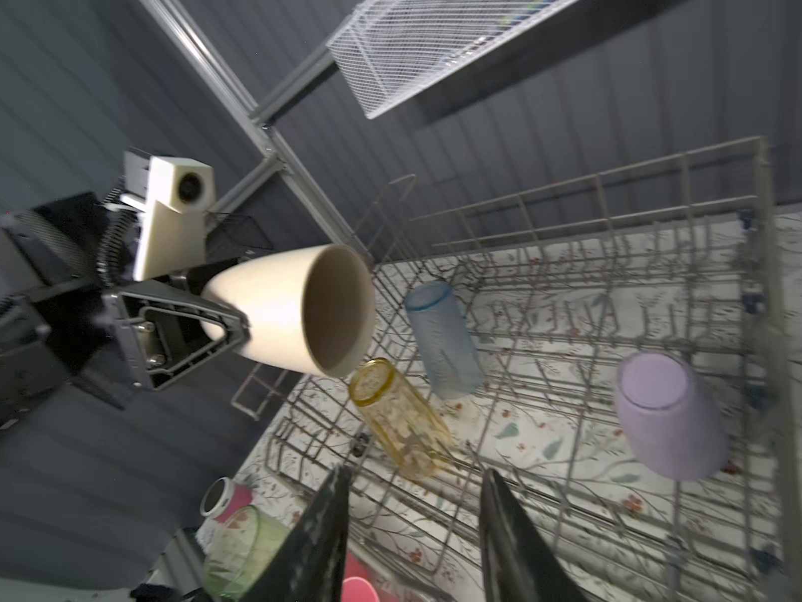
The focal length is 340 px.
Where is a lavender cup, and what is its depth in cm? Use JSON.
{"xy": [666, 408], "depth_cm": 23.9}
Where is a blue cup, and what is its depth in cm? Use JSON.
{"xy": [446, 345], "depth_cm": 43.9}
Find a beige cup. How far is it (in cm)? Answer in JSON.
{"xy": [302, 293], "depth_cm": 18.1}
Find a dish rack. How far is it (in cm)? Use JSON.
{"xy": [576, 293], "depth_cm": 53.6}
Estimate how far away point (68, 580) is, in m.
0.585
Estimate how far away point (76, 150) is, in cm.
60.4
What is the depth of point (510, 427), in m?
0.453
